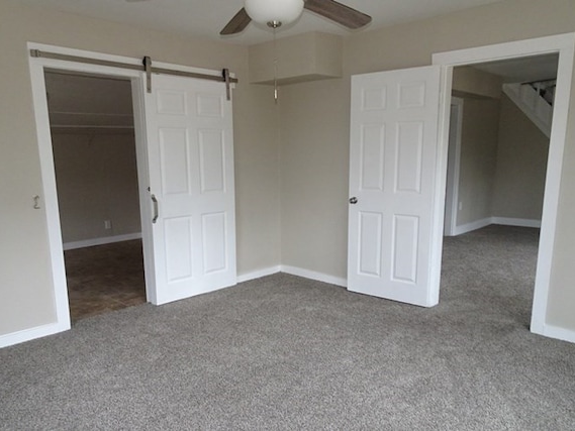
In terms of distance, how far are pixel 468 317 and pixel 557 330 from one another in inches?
23.9

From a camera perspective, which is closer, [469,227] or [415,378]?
[415,378]

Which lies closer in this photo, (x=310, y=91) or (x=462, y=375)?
(x=462, y=375)

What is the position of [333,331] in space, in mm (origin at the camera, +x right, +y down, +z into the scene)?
(349, 871, 3184)

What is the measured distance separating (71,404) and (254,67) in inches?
128

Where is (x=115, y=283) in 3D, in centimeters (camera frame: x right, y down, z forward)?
(-180, 71, 446)

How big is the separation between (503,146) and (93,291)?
6.64 m

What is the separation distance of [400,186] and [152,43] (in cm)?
241

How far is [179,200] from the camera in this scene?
12.5 feet

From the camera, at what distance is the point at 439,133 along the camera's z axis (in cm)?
340

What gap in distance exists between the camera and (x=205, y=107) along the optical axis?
388 cm

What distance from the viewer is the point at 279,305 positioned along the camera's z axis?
12.3ft

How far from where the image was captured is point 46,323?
318cm

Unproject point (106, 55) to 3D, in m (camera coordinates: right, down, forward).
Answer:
(-1.40, -1.24, 3.29)

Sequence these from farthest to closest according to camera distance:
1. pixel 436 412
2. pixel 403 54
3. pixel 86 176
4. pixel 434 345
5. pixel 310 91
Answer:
pixel 86 176 → pixel 310 91 → pixel 403 54 → pixel 434 345 → pixel 436 412

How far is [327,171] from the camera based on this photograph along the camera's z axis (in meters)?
4.23

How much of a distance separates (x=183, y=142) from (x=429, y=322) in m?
2.55

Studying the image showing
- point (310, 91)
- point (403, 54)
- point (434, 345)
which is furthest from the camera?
point (310, 91)

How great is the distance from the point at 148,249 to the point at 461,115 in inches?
195

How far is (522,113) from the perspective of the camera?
6.92m

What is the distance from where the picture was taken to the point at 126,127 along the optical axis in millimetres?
5750

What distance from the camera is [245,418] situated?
2165 millimetres

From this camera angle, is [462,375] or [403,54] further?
[403,54]
